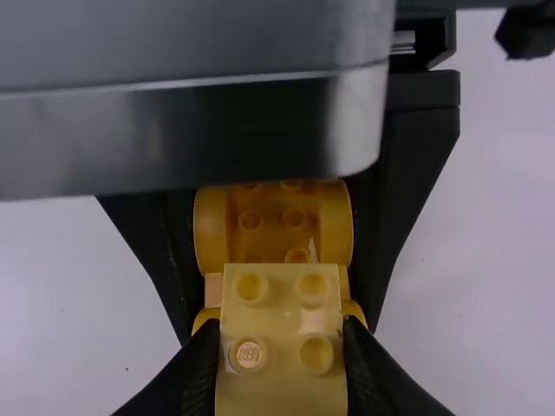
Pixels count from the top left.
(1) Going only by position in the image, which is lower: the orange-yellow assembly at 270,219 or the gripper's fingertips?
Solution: the gripper's fingertips
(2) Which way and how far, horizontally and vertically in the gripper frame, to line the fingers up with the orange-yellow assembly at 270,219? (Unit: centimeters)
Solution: 0.3 cm to the left, 2.4 cm up
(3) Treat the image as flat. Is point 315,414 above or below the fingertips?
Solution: below
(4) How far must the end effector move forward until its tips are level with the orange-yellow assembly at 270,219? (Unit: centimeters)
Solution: ~2.5 cm
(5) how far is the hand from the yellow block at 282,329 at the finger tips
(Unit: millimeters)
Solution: ~9 mm
